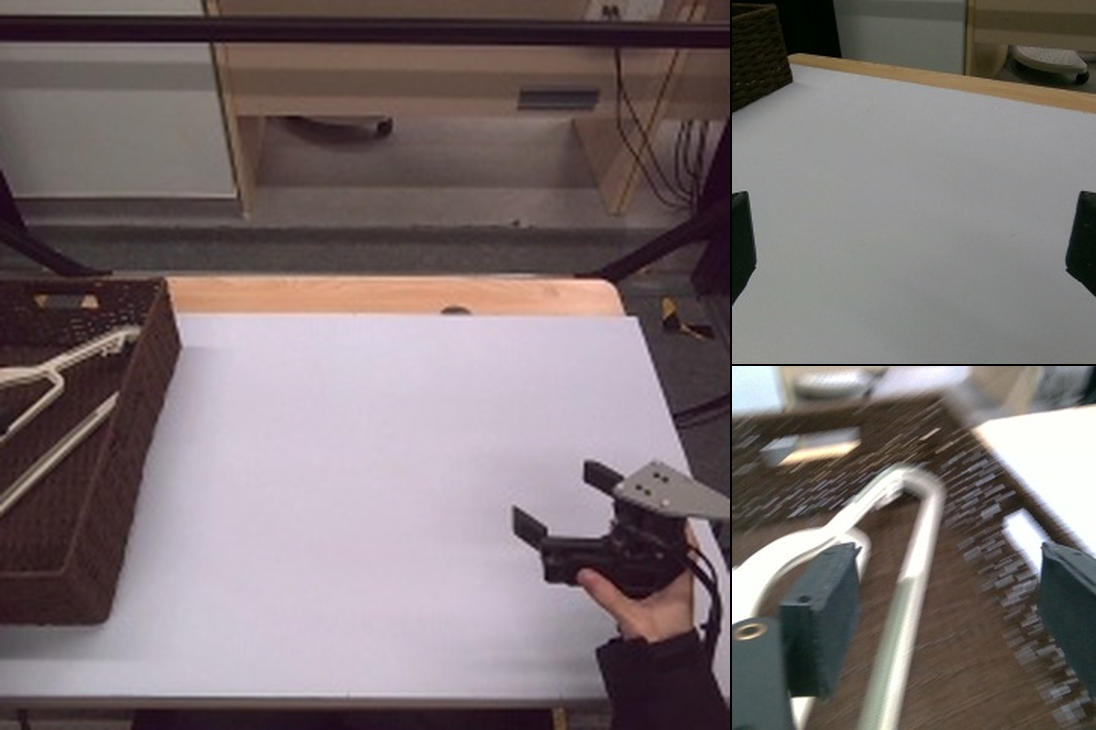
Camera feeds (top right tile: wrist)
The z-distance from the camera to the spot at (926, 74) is 56.8 cm.
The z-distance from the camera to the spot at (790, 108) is 46.7 cm.
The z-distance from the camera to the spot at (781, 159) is 36.7 cm.
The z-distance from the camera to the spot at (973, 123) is 40.3 cm.
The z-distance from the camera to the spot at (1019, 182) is 31.7 cm.
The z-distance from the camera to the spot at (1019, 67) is 198.2 cm.
